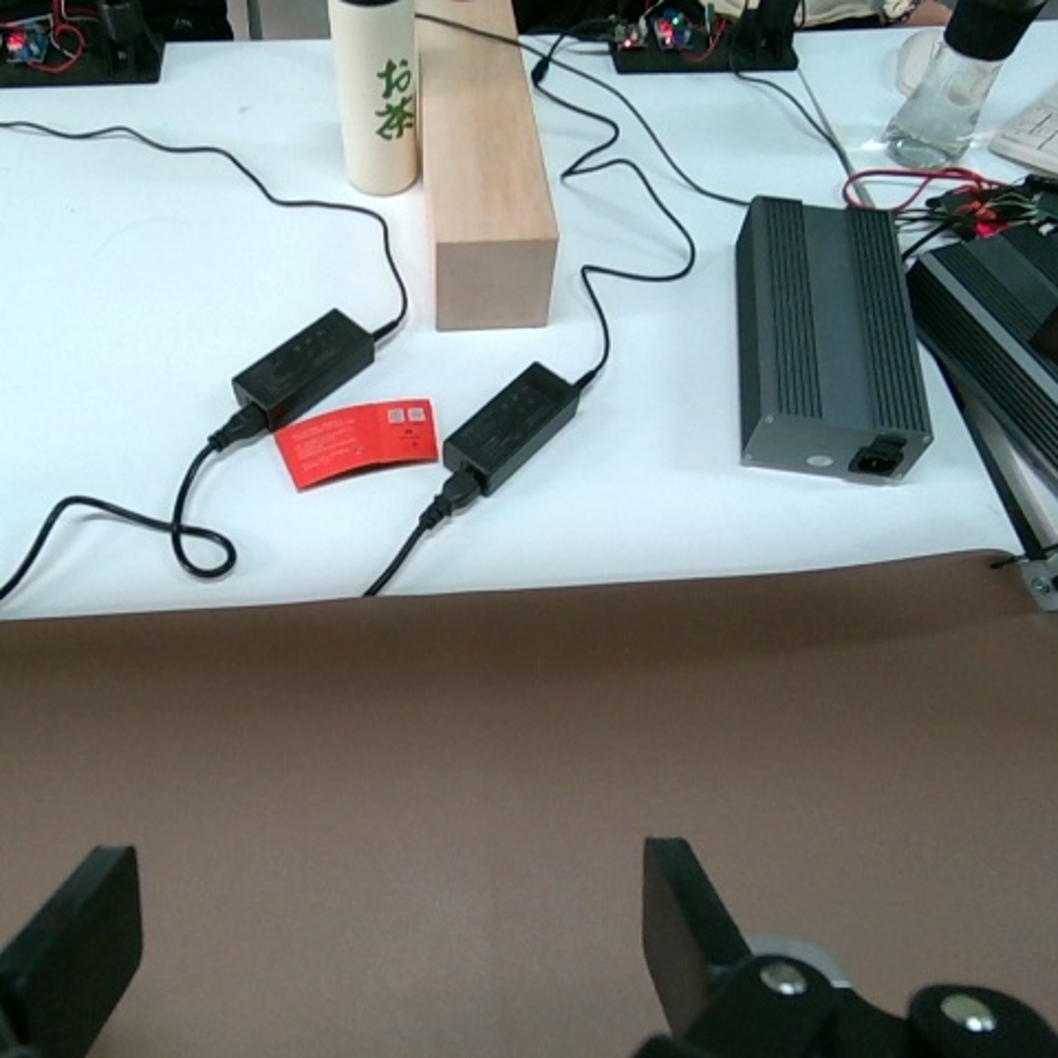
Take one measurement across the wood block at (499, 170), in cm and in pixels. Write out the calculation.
True size: about 9.7 cm
Edge pixels: (423, 178), (544, 166)
Apparent size = sqrt((544 - 423)^2 + (178 - 166)^2) = 122 px
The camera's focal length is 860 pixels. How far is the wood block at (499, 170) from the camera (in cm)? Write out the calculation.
Distance = focal length * true size / apparent size = 860 * 9.7 / 122 = 68.4 cm
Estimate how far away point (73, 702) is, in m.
0.528
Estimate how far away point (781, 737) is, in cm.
52.7
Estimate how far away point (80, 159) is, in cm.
81.8
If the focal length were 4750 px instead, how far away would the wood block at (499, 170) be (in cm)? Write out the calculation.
Distance = focal length * true size / apparent size = 4750 * 9.7 / 122 = 377.7 cm
